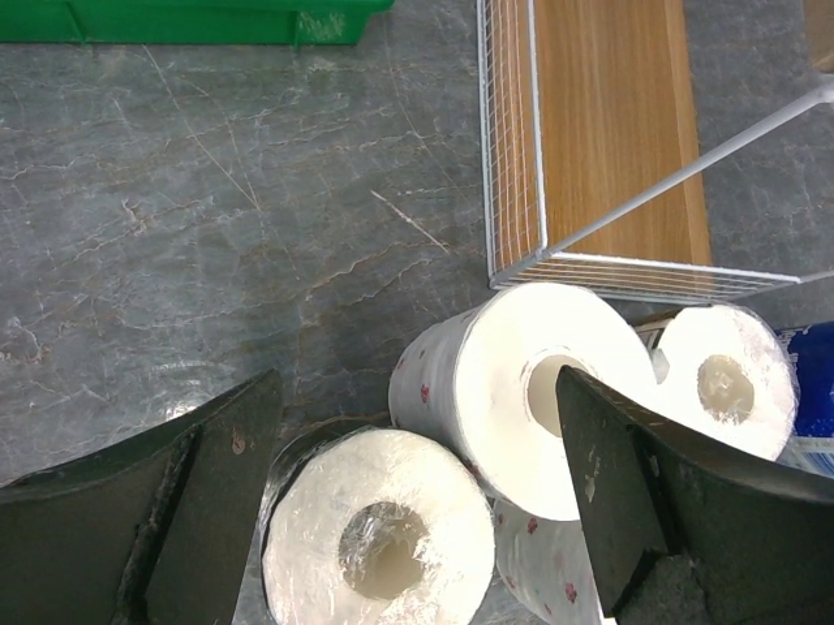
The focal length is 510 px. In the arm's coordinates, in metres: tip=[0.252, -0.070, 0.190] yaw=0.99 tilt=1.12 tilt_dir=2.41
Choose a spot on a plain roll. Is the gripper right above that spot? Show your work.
Plain roll: at (381, 537)
Spot straight below the gripper: (339, 404)
Offset right in the image ≈ 0.005 m
Offset up in the image ≈ -0.059 m
Image right, in the arm's axes = (cos(yaw), sin(yaw)) = (cos(0.99), sin(0.99)) = (0.549, 0.836)
Image up, in the arm's axes = (-sin(yaw), cos(yaw)) = (-0.836, 0.549)
Move = offset right × image right + offset up × image up = 0.005 × (0.549, 0.836) + (-0.059) × (-0.836, 0.549) = (0.052, -0.028) m
Target = tip + move = (0.252, -0.070) + (0.052, -0.028) = (0.304, -0.098) m
Distance to move = √(0.052² + (-0.028)²) = 0.059 m
Lined up (within 0.02 m)? 0.059 ≥ 0.02, so no
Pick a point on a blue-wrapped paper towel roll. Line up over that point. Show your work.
Blue-wrapped paper towel roll: at (809, 344)
Spot straight below the gripper: (339, 404)
Offset right in the image ≈ 0.293 m
Offset up in the image ≈ 0.034 m
Image right, in the arm's axes = (cos(yaw), sin(yaw)) = (cos(0.99), sin(0.99)) = (0.549, 0.836)
Image up, in the arm's axes = (-sin(yaw), cos(yaw)) = (-0.836, 0.549)
Move = offset right × image right + offset up × image up = 0.293 × (0.549, 0.836) + 0.034 × (-0.836, 0.549) = (0.132, 0.264) m
Target = tip + move = (0.252, -0.070) + (0.132, 0.264) = (0.384, 0.194) m
Distance to move = √(0.132² + 0.264²) = 0.295 m
Lined up before moving (within 0.02 m)? 0.295 ≥ 0.02, so no
